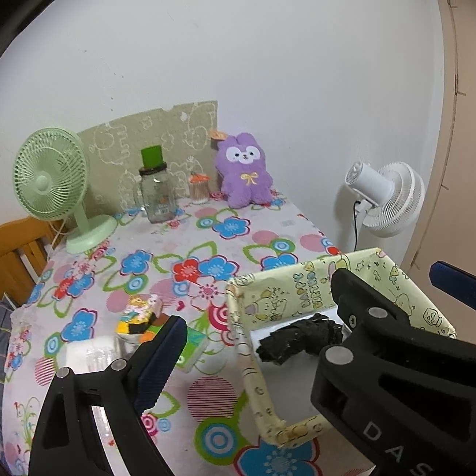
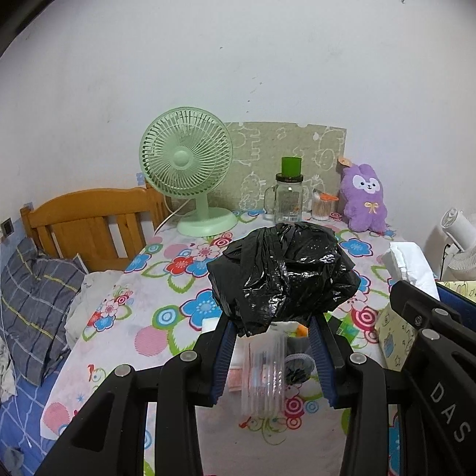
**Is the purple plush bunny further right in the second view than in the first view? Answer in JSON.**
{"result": "yes"}

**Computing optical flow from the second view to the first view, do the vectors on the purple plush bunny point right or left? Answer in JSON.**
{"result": "left"}

